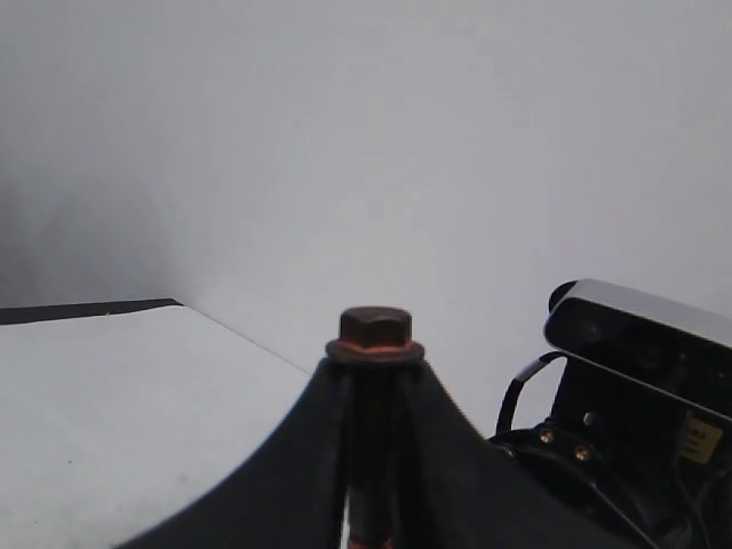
Order the point at (713, 53) and the point at (518, 58) by distance to the camera: which is closest? Return JSON. -> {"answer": "point at (713, 53)"}
What's the depth to the point at (297, 208)? Give it in cm. Return JSON. -> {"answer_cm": 80.8}
I'm trying to tell which is farther from the camera, the point at (355, 424) or the point at (310, 136). Return JSON. -> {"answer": "point at (310, 136)"}
i need the depth for the point at (326, 370)
Give it in cm. Return JSON. -> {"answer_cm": 10.9}
